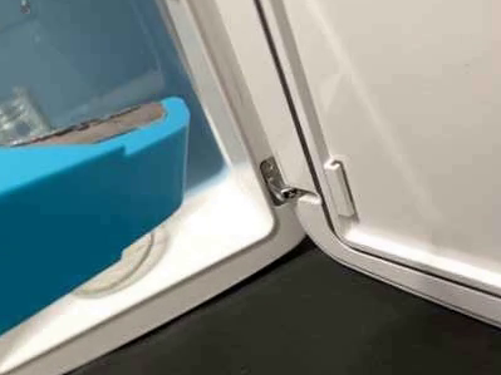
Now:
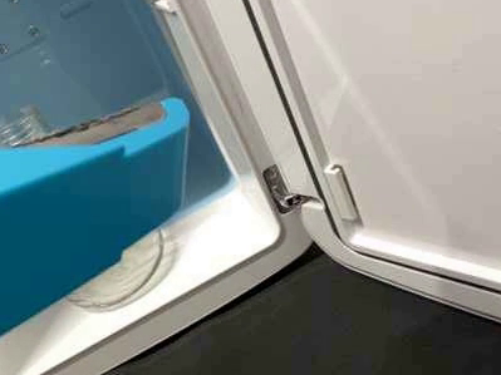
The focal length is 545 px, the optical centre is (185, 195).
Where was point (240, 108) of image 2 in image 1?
[240, 98]
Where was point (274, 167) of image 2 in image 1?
[271, 159]
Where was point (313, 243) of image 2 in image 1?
[306, 237]
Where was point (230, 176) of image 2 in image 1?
[224, 165]
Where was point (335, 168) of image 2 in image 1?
[335, 164]
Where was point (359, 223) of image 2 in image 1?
[355, 220]
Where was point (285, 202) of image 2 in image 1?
[281, 195]
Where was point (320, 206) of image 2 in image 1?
[317, 200]
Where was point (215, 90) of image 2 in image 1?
[215, 80]
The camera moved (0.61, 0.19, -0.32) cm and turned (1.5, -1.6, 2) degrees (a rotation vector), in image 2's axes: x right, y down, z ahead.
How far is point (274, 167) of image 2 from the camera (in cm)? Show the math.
Same point in image 1: (271, 159)
Lens distortion: small
With the camera's turn undone = (271, 159) rotated by (-1.5, 1.6, -2) degrees = (285, 170)
Shift in x = 285 - 274 = 11 px
Pixels from centre = 285 - 185 = 100 px
Depth = (focal length * move right - pixels from centre * move ahead) / shift = (545 * 0.61 - 100 * (-0.32)) / 11 = (332.45 - (-32)) / 11 = 364.45 / 11 = 33.1 cm
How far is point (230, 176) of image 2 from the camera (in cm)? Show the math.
Same point in image 1: (224, 165)
Lens distortion: small
With the camera's turn undone = (224, 165) rotated by (-1.5, 1.6, -2) degrees = (238, 178)
Shift in x = 238 - 230 = 8 px, too small to triangulate
Estimated depth: about 42.3 cm
